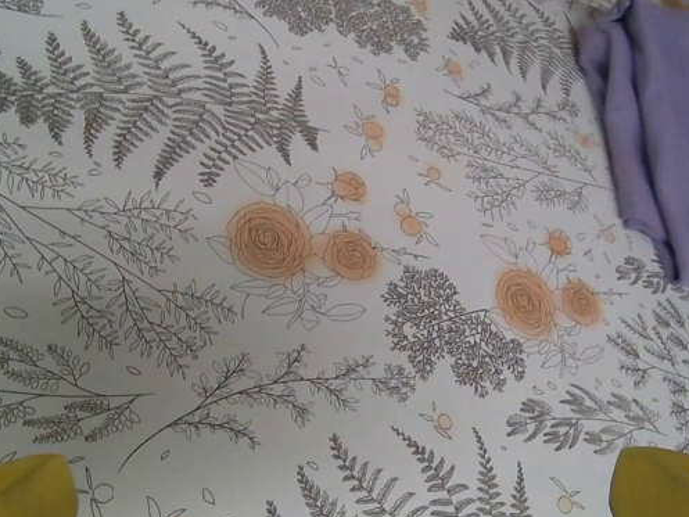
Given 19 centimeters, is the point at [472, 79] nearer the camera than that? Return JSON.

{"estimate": false}

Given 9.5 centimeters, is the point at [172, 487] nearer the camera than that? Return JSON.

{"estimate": false}

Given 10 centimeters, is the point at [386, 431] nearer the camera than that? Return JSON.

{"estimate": false}

